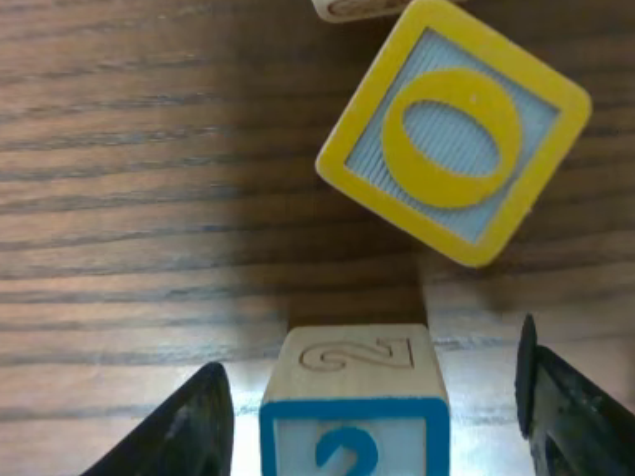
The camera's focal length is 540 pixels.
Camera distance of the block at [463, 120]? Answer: 0.074 meters.
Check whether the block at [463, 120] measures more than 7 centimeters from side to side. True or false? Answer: False.
